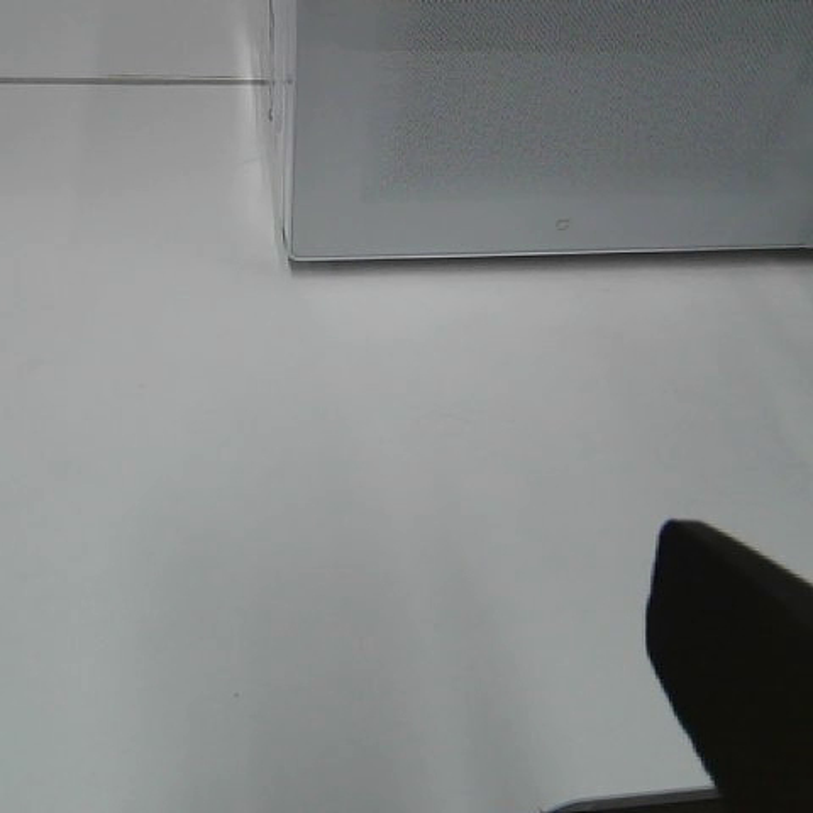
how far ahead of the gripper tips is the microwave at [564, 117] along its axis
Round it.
38cm

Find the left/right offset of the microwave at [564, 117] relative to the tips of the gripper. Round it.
14cm to the right

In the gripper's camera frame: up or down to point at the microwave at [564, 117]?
up

